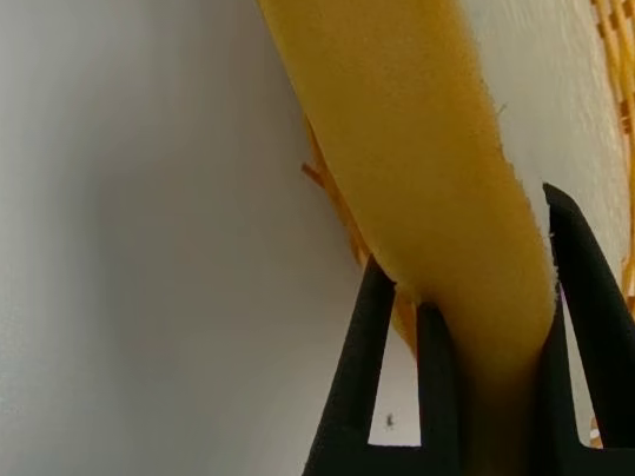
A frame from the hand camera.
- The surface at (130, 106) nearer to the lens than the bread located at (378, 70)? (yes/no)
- no
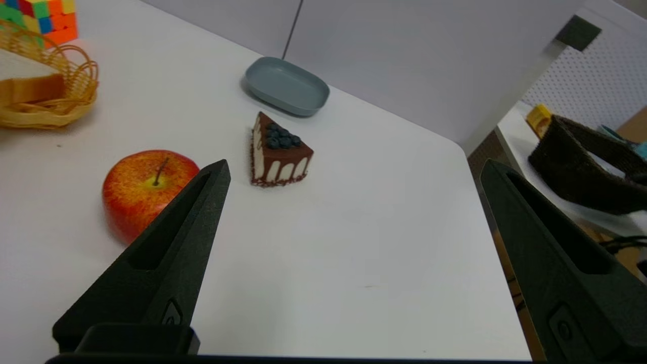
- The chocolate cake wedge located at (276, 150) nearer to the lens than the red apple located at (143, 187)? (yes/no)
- no
